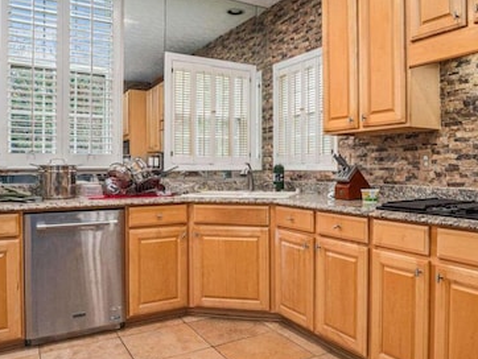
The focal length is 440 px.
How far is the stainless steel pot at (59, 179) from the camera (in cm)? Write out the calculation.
Opposite edges: (57, 158), (57, 199)
Physical span ≈ 29.0 cm
Span in pixels = 199 - 158 = 41 px
Distance = focal length × physical span / span in pixels = 440 × 29.0 / 41 = 311.2 cm
